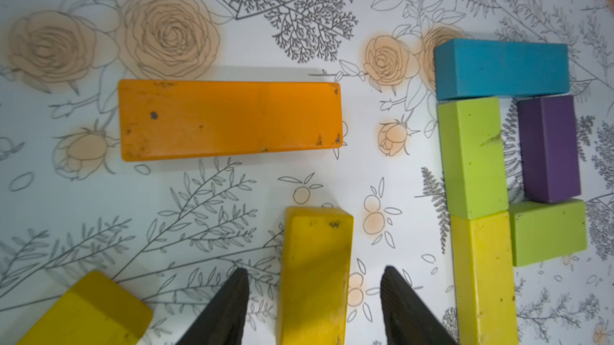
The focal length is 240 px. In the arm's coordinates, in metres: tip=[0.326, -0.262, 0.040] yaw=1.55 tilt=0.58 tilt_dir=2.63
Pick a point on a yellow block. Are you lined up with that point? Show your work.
Yellow block: at (315, 251)
Where the gripper would land: (304, 267)
Error right in the image ≈ 0.005 m
Error up in the image ≈ 0.005 m
Image right, in the arm's axes = (cos(yaw), sin(yaw)) = (cos(1.55), sin(1.55)) = (0.021, 1.000)
Image up, in the arm's axes = (-sin(yaw), cos(yaw)) = (-1.000, 0.021)
Move = error right · image right + error up · image up = 0.005 · (0.021, 1.000) + 0.005 · (-1.000, 0.021) = (-0.005, 0.005) m
Target = tip + move = (0.326, -0.262) + (-0.005, 0.005) = (0.321, -0.257) m
Length of the move = √((-0.005)² + 0.005²) = 0.007 m
Lined up (within 0.02 m)? 0.007 < 0.02, so yes
